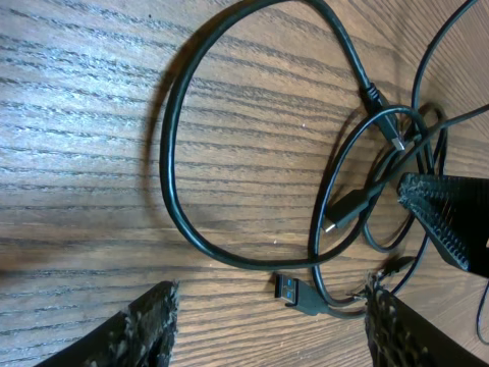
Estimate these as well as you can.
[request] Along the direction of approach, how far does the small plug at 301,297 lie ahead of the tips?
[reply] approx. 6.4 centimetres
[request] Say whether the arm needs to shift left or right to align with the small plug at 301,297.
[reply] right
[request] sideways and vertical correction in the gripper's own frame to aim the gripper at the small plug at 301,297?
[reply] right: 1.4 centimetres and down: 6.2 centimetres
